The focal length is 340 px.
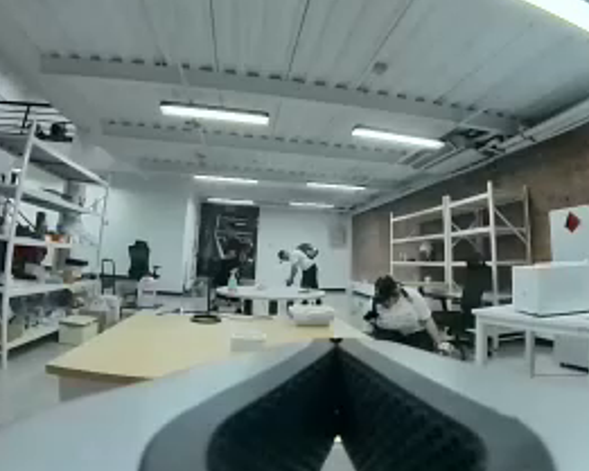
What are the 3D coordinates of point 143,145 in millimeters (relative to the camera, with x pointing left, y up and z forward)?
(2449, 1379, 5174)

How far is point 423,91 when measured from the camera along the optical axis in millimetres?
3431

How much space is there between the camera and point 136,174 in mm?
5524

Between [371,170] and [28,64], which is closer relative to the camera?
[28,64]

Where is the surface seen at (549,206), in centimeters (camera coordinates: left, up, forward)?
(-313.9, 26.3, 355.3)

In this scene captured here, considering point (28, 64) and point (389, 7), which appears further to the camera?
point (28, 64)

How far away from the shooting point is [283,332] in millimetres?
1510

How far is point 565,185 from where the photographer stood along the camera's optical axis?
3.302 metres

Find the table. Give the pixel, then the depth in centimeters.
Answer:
[154, 352], 109.7 centimeters

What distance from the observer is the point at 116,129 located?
16.155 feet

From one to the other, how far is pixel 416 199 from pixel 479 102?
2346mm

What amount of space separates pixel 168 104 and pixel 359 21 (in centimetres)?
224.3

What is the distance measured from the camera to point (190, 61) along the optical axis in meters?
3.196

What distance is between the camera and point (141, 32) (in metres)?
2.694

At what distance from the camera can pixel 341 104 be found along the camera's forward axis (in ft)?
11.591

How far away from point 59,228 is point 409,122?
15.682 feet

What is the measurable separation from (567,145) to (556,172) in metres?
0.365

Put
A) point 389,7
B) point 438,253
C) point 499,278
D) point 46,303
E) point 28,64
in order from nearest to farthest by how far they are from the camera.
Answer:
point 389,7 → point 28,64 → point 46,303 → point 499,278 → point 438,253
